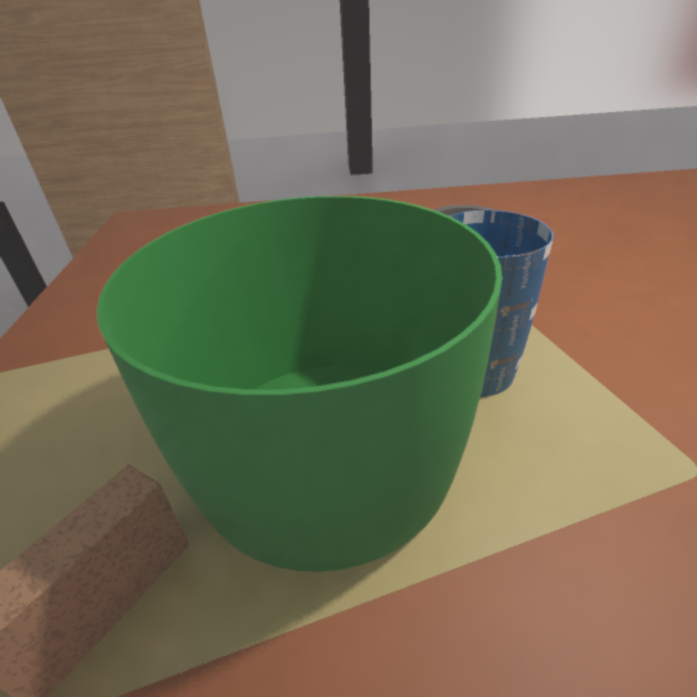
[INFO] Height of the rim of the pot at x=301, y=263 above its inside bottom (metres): 0.15
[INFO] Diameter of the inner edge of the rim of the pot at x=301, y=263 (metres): 0.21
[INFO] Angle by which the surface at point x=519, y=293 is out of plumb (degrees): 1
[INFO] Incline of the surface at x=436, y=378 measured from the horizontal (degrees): 90
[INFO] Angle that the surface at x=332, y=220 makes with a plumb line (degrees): 0
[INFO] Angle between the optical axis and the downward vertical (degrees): 53
